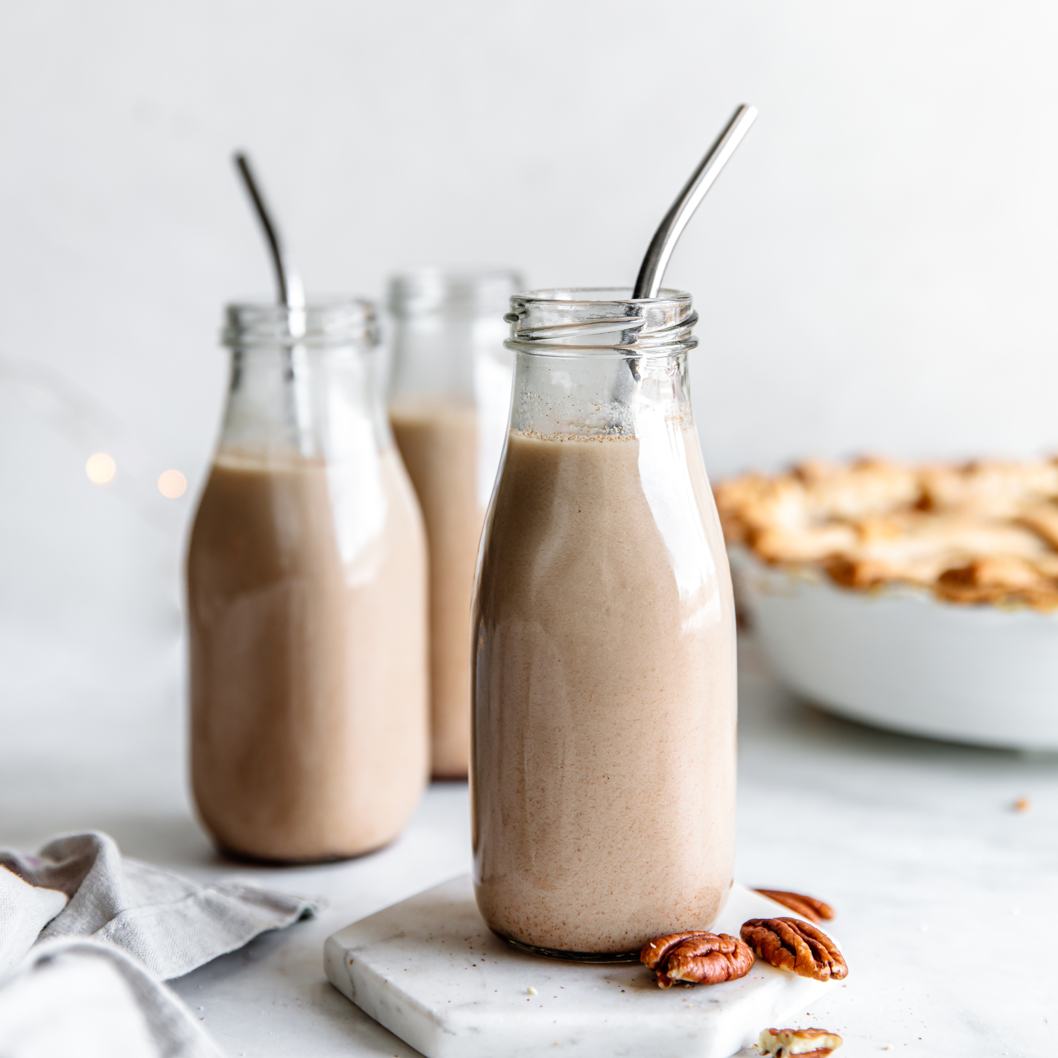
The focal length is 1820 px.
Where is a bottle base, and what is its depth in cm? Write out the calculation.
Location: (292, 859)
Edge pixels: (220, 855), (392, 842)
Span in the image = √((392 - 220)² + (855 - 842)²) = 172 px
Actual span ≈ 4.9 cm
Depth = focal length × actual span / span in the image = 1820 × 4.9 / 172 = 51.8 cm
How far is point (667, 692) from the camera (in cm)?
42.0
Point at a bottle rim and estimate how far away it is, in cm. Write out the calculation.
Location: (601, 323)
Edge pixels: (504, 319), (694, 323)
Span in the image = √((694 - 504)² + (323 - 319)²) = 190 px
Actual span ≈ 4.3 cm
Depth = focal length × actual span / span in the image = 1820 × 4.3 / 190 = 41.2 cm
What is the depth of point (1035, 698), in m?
0.58
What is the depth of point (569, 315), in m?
0.42
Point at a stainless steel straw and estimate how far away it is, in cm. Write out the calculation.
Location: (292, 308)
Edge pixels: (241, 151), (313, 454)
Span in the image = √((313 - 241)² + (454 - 151)²) = 311 px
Actual span ≈ 8.7 cm
Depth = focal length × actual span / span in the image = 1820 × 8.7 / 311 = 50.9 cm
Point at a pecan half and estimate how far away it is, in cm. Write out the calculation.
Location: (697, 958)
Edge pixels: (639, 958), (752, 959)
Span in the image = √((752 - 639)² + (959 - 958)²) = 113 px
Actual span ≈ 2.6 cm
Depth = focal length × actual span / span in the image = 1820 × 2.6 / 113 = 41.9 cm
